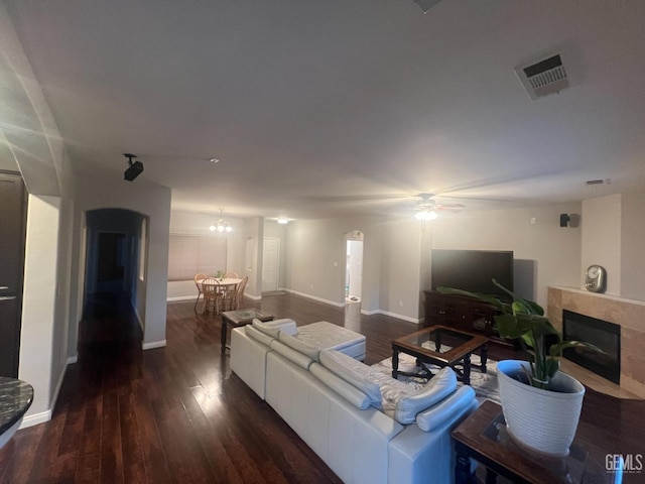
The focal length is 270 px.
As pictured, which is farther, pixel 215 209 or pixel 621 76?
pixel 215 209

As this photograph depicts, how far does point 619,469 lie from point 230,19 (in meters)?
2.73

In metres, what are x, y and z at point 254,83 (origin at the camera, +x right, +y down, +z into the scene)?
(-0.37, -0.86, 1.46)

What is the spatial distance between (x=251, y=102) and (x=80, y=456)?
2.98 meters

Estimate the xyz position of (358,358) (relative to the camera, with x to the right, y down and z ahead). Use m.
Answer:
(0.52, 1.69, 3.91)

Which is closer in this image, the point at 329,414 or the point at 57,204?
the point at 329,414

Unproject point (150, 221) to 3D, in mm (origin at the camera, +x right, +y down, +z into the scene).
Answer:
(-2693, -324, 4223)

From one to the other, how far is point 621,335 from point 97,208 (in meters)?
7.41

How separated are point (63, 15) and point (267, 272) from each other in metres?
8.86

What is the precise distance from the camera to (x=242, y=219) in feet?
29.5

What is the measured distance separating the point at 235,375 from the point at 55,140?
3.08 meters

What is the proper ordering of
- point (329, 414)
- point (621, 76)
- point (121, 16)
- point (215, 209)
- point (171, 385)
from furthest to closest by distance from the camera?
point (215, 209) > point (171, 385) > point (329, 414) > point (621, 76) > point (121, 16)

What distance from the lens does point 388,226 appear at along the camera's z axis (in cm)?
700

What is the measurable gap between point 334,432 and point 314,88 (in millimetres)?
2328

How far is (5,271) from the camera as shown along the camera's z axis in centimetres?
254

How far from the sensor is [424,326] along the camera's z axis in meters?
6.14

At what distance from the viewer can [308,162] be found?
2.77 metres

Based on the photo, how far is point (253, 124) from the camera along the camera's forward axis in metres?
1.94

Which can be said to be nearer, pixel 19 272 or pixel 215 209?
pixel 19 272

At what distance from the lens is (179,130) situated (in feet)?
6.88

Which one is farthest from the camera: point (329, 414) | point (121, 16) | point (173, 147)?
point (173, 147)

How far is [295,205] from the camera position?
569cm

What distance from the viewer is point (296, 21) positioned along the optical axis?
1047 millimetres
